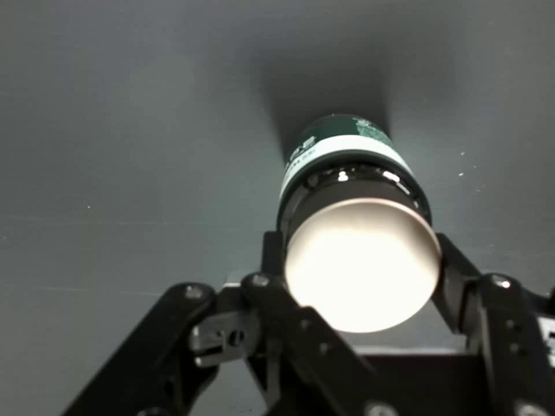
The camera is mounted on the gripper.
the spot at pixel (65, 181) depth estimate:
11 inches
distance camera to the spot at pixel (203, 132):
10 inches
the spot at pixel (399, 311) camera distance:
6 inches
